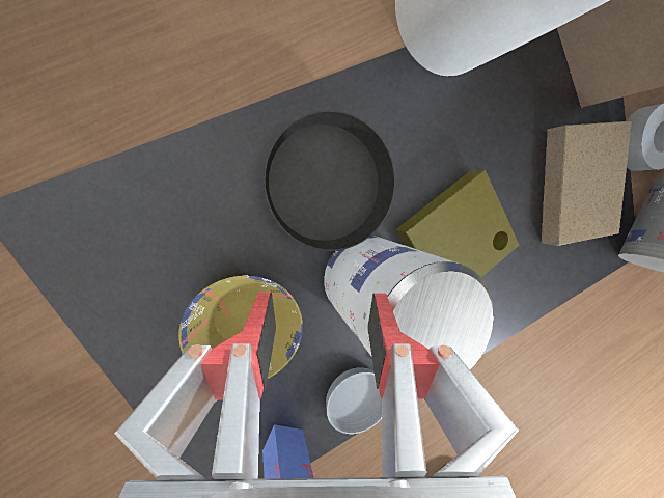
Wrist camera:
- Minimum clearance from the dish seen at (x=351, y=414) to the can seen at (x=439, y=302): 0.05 m
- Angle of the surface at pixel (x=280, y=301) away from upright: 34°
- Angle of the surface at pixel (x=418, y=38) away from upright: 3°
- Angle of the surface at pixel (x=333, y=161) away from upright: 90°
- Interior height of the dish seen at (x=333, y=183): 0.02 m
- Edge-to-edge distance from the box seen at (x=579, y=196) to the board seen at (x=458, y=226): 0.05 m
